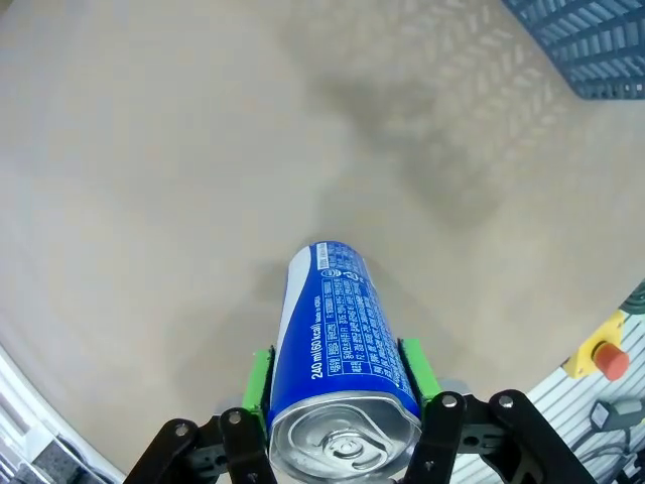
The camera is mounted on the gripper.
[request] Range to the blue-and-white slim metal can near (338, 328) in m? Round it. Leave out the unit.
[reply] 0.12
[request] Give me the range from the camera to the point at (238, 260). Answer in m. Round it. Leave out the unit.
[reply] 0.24
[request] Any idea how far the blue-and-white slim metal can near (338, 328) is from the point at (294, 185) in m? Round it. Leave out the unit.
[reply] 0.13
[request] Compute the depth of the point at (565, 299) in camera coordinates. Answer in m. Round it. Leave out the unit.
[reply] 0.24
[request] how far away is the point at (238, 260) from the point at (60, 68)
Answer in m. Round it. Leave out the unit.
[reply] 0.21
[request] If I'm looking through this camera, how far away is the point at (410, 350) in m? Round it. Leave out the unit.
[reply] 0.13
